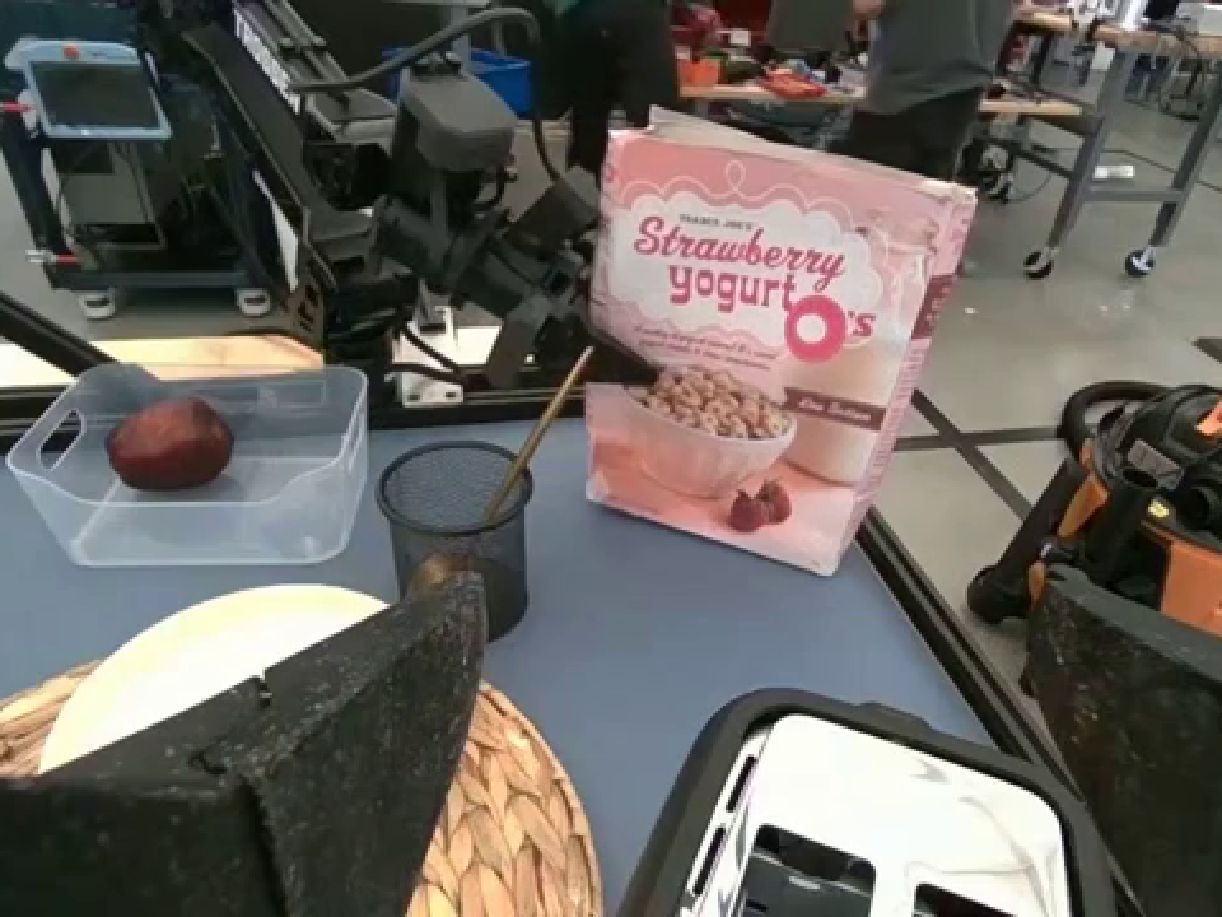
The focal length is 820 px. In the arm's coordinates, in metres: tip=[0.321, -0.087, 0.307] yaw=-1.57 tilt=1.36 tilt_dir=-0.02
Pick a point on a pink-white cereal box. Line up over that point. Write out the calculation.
Pink-white cereal box: pixel (777, 263)
Where the gripper would land: below the picture
Offset right in the picture ≈ 0.056 m
Offset up in the picture ≈ 0.380 m
Picture right, in the arm's axes = (cos(yaw), sin(yaw)) = (cos(-1.57), sin(-1.57)) = (0.001, -1.000)
Picture up, in the arm's axes = (-sin(yaw), cos(yaw)) = (1.000, 0.001)
Move = offset right * picture right + offset up * picture up = 0.056 * (0.001, -1.000) + 0.380 * (1.000, 0.001) = (0.380, -0.056) m
Target = tip + move = (0.321, -0.087) + (0.380, -0.056) = (0.701, -0.143) m
Distance to move = sqrt(0.380^2 + (-0.056)^2) = 0.384 m
Lined up before the move (within 0.02 m)? 0.384 >= 0.02, so no
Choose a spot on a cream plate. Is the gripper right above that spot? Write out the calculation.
Cream plate: pixel (235, 635)
Where the gripper would land: below the picture
Offset right in the picture ≈ -0.237 m
Offset up in the picture ≈ 0.253 m
Picture right, in the arm's axes = (cos(yaw), sin(yaw)) = (cos(-1.57), sin(-1.57)) = (0.001, -1.000)
Picture up, in the arm's axes = (-sin(yaw), cos(yaw)) = (1.000, 0.001)
Move = offset right * picture right + offset up * picture up = -0.237 * (0.001, -1.000) + 0.253 * (1.000, 0.001) = (0.253, 0.237) m
Target = tip + move = (0.321, -0.087) + (0.253, 0.237) = (0.574, 0.150) m
Distance to move = sqrt(0.253^2 + 0.237^2) = 0.347 m
Lined up (within 0.02 m)? 0.347 >= 0.02, so no
